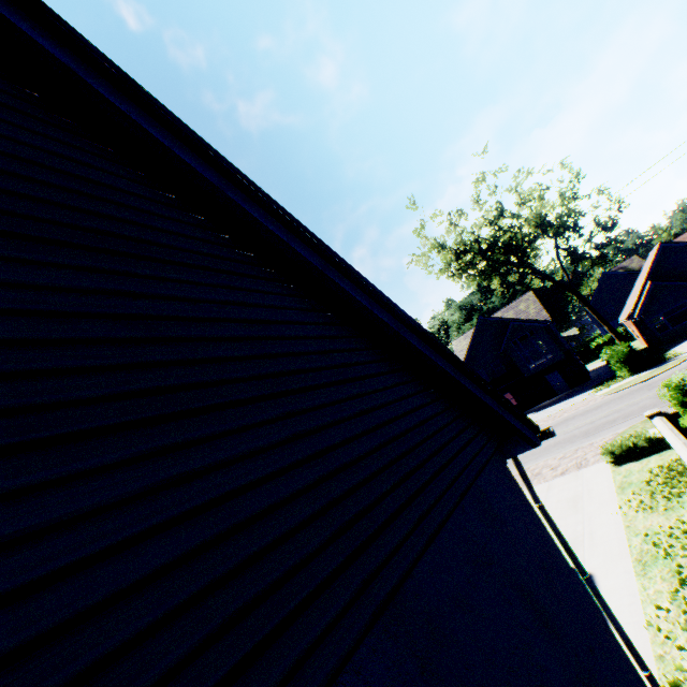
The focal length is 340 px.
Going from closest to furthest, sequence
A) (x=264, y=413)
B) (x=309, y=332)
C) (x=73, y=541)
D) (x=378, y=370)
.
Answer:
(x=73, y=541), (x=264, y=413), (x=309, y=332), (x=378, y=370)

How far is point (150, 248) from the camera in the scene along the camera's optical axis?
7.66 feet

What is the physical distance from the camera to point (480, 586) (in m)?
2.81

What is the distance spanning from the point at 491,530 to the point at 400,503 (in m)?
1.42

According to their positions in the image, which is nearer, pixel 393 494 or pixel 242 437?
pixel 242 437

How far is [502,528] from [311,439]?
8.60ft

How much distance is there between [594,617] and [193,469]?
5.02 meters

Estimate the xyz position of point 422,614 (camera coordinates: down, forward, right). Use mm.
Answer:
(1748, 2215, 509)

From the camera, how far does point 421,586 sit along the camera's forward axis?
2.35 metres

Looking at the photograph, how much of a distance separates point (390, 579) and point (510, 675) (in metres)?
1.30

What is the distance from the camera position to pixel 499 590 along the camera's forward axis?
2.97 meters

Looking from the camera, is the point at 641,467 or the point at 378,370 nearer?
the point at 378,370

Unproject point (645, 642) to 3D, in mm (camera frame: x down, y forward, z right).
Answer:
(4474, 5141, 4522)

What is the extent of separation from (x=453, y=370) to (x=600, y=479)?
10.9 meters

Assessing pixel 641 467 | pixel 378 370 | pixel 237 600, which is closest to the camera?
pixel 237 600

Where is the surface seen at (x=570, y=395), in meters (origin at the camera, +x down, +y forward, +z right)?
(4.72, 31.14, 20.58)

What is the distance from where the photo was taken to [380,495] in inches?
101

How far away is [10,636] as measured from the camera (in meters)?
1.04

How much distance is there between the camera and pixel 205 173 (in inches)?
102

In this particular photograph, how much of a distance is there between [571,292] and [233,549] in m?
32.4

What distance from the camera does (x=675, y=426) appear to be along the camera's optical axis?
37.0ft

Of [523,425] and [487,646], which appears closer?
[487,646]

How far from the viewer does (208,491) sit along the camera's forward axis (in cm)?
170
